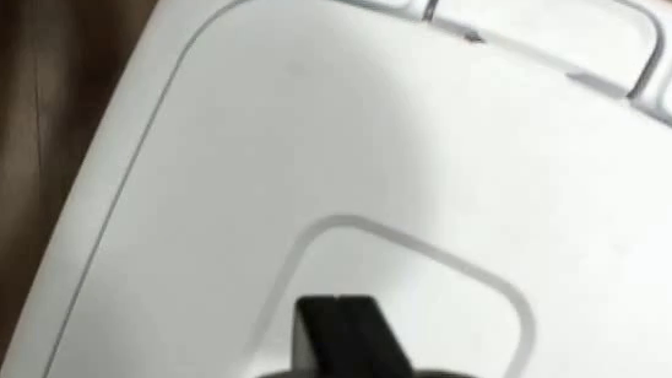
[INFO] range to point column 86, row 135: 1.011 metres.
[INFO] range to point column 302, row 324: 0.157 metres.
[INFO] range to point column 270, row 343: 0.380 metres.
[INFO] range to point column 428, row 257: 0.378 metres.
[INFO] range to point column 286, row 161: 0.384 metres.
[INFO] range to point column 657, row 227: 0.374 metres.
